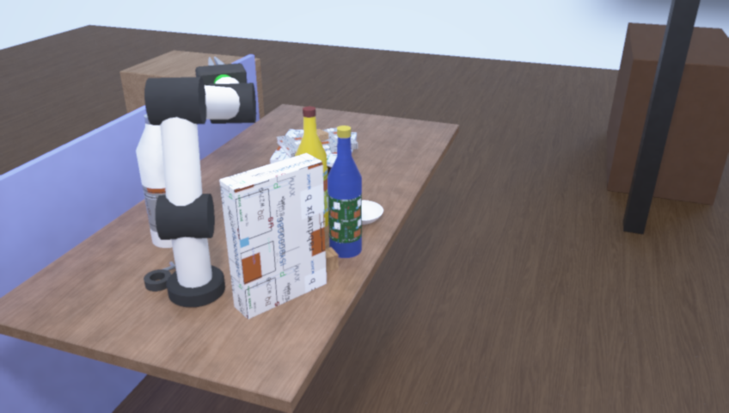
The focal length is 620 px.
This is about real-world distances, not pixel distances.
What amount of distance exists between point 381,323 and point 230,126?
901mm

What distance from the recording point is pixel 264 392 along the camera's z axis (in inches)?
41.43

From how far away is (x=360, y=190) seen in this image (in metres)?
1.373

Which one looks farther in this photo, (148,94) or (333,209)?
(333,209)

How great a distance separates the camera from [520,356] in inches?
82.68

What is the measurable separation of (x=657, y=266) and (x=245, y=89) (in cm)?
198.8

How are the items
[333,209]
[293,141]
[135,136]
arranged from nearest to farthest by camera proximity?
[333,209], [135,136], [293,141]

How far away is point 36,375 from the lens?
156.6cm

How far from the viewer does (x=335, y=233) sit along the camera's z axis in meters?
1.403

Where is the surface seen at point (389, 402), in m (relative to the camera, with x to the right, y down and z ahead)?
(0.078, 0.601, 1.916)

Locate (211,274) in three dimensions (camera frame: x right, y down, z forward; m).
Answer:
(-0.318, 0.141, 1.300)

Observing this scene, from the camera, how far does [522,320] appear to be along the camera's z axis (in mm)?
2272

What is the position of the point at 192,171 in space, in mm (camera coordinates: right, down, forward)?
(-327, -66, 1186)

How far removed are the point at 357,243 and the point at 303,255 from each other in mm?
195

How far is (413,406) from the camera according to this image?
1.900m

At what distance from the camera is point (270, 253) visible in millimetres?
1202

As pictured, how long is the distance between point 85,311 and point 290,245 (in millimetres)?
435

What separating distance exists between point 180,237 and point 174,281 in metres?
0.127

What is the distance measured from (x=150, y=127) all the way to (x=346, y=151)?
1.422 ft

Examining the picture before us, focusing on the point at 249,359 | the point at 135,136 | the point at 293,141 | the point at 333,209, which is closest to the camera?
the point at 249,359

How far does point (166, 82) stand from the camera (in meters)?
1.149
